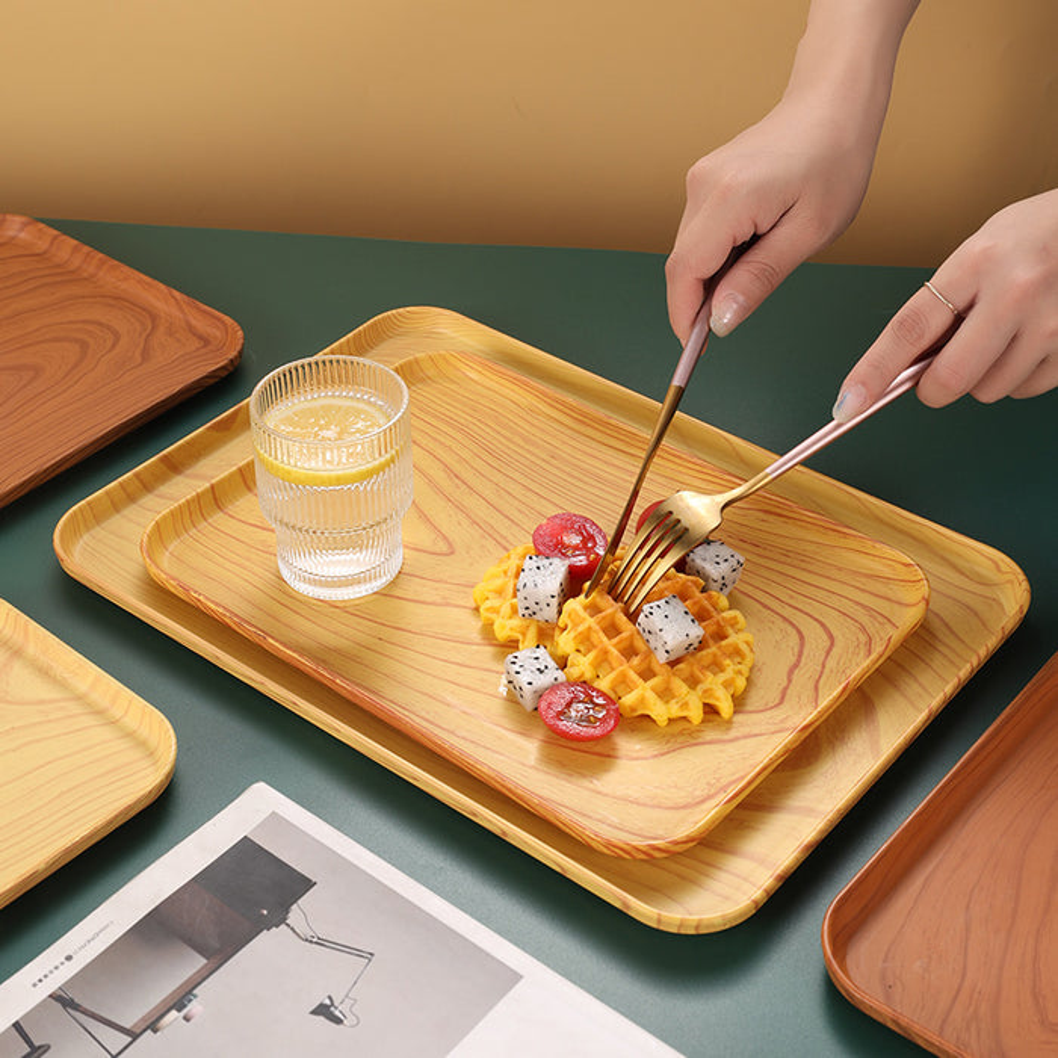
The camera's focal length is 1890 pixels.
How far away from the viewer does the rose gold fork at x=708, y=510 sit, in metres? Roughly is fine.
roughly 0.82 metres

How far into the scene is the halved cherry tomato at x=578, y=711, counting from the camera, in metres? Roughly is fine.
roughly 0.75 metres

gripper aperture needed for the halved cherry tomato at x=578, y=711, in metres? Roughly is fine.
roughly 0.02 metres

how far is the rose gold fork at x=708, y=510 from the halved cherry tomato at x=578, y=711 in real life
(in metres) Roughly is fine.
roughly 0.12 metres

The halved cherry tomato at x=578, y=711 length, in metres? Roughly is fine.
roughly 0.03 metres

